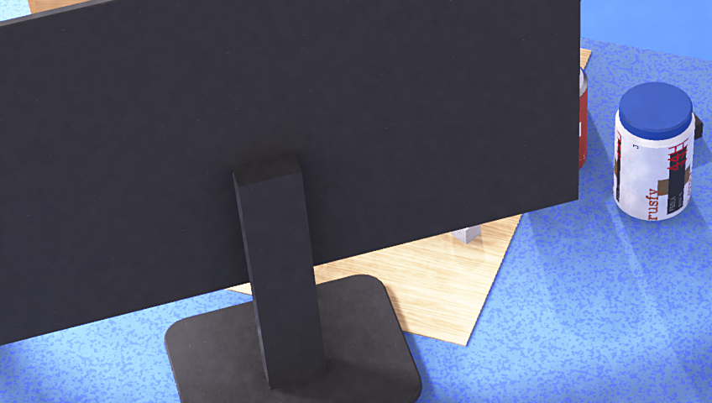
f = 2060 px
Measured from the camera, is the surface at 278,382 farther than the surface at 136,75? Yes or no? yes
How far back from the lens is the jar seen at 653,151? approx. 1.97 metres
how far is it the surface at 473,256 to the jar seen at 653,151 approx. 0.21 metres
